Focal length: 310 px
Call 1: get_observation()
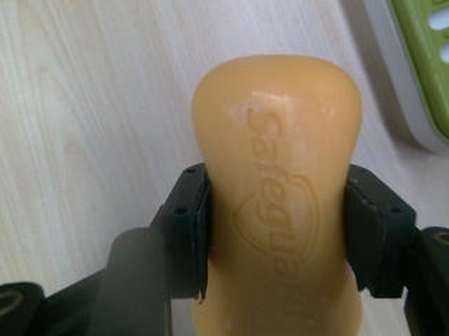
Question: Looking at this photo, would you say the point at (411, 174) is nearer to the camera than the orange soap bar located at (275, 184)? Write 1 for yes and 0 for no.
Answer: 0

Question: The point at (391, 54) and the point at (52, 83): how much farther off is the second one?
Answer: 0.045 meters

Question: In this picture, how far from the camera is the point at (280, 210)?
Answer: 0.073 meters

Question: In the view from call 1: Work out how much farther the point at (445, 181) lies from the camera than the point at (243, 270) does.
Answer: 0.069 meters

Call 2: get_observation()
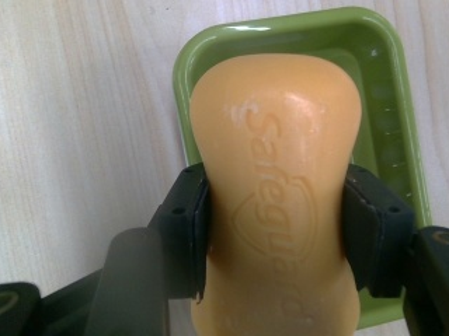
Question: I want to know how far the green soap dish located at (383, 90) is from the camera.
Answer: 0.125 meters

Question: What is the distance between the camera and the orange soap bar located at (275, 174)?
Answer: 0.075 meters

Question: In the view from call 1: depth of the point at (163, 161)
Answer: 0.164 meters

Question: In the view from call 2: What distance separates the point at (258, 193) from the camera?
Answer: 0.077 meters

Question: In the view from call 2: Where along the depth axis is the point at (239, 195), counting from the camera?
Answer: 0.079 meters

